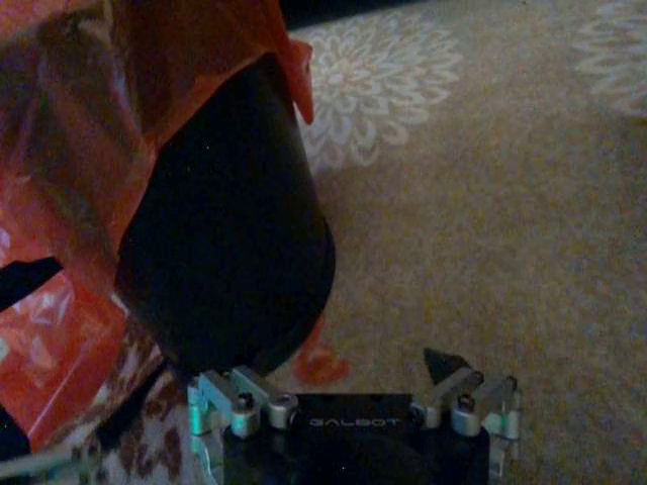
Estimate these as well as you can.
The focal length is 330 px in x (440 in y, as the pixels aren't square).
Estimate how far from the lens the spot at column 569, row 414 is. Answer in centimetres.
24.6

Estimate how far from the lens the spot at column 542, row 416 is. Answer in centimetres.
25.0

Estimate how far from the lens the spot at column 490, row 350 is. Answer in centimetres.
28.7

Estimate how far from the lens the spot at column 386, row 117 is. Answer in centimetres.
52.3

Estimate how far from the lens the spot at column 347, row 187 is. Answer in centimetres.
45.8

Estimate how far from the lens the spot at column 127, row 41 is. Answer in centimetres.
16.9

